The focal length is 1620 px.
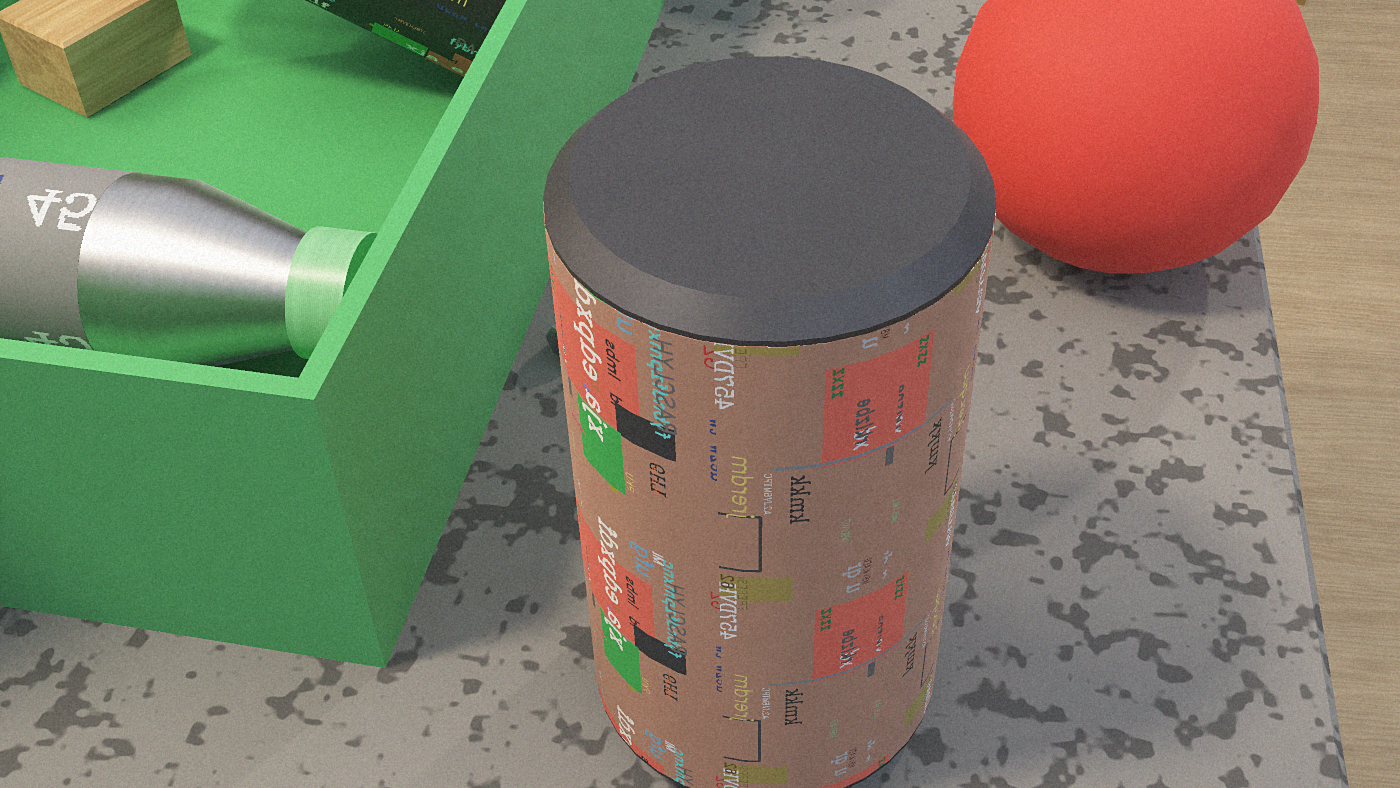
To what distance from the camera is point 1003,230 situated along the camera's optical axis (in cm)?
41.6

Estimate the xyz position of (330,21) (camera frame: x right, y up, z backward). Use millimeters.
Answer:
(-112, 112, -490)

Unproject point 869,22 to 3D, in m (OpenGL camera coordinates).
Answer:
(0.051, 0.112, -0.488)

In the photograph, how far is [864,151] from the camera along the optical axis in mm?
237

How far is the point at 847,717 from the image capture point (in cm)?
27.9

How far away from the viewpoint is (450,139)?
322 millimetres

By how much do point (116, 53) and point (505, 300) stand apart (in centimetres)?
16.2

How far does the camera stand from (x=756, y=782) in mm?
288

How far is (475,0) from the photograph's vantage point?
16.51 inches

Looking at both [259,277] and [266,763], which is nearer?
[266,763]

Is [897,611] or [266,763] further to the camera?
[266,763]

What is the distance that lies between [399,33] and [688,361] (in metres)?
0.246

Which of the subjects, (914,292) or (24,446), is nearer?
(914,292)

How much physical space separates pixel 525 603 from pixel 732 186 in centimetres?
13.1

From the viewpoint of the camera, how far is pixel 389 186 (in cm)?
43.0

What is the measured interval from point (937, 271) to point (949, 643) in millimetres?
124

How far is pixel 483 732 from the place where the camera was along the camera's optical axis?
31.1 cm

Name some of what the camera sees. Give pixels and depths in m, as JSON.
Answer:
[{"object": "can", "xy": [767, 408], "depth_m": 0.223}]
